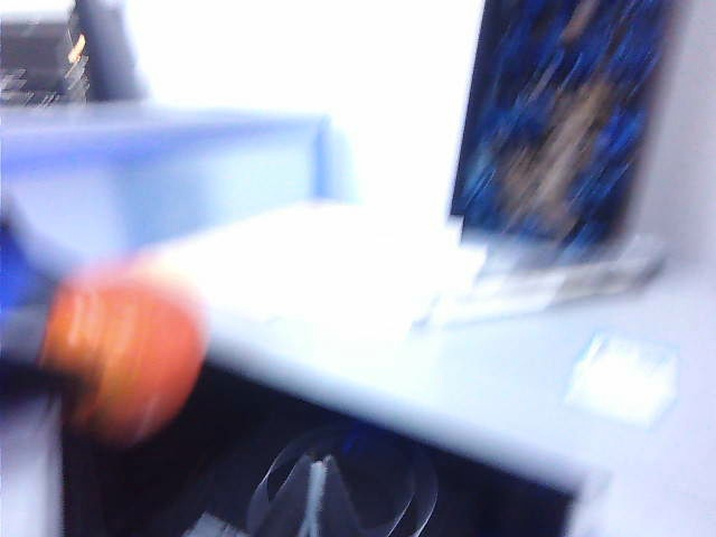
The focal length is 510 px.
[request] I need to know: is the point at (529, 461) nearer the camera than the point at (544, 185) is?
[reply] yes
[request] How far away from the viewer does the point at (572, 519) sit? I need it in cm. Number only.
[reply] 19.0
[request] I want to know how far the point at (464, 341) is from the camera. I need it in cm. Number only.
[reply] 30.5
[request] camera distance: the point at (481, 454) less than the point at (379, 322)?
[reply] yes
